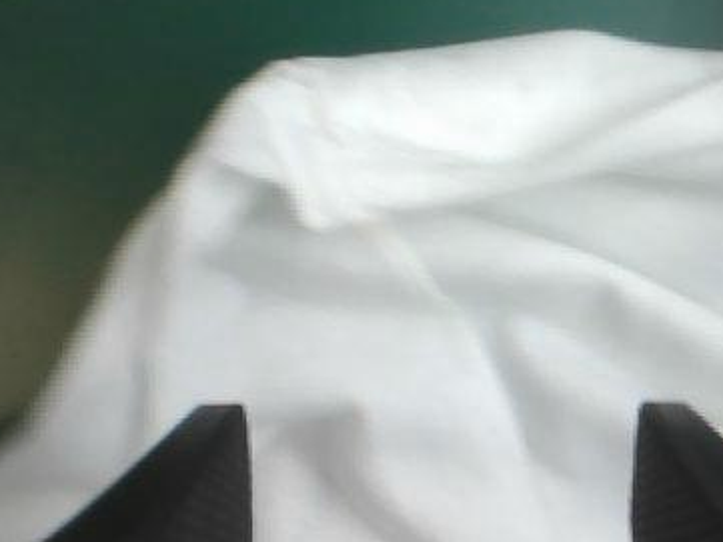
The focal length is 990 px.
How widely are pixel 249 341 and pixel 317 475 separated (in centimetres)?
3.6

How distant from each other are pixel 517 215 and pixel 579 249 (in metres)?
0.017

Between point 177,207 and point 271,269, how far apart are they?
26 millimetres

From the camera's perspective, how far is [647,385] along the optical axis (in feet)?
0.777

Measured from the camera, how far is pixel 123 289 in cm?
23.9

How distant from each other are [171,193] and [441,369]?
0.076 m

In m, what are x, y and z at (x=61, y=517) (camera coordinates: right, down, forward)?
(-0.069, 0.057, 0.241)

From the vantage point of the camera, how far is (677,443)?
10.3 centimetres

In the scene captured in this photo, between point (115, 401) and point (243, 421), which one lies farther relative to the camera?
point (115, 401)

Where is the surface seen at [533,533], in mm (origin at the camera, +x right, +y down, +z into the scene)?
(41, 62, 238)

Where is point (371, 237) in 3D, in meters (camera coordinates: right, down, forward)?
(0.002, -0.008, 0.236)

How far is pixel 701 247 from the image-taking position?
240 mm

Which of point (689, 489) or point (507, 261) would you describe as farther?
point (507, 261)

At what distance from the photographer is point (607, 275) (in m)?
0.234

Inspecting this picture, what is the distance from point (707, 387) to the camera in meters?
0.236

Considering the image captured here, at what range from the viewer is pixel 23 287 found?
0.241 meters

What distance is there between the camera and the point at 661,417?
10.9 centimetres

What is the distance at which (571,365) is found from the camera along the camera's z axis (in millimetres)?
237

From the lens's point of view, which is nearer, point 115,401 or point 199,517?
point 199,517

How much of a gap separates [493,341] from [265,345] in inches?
2.15
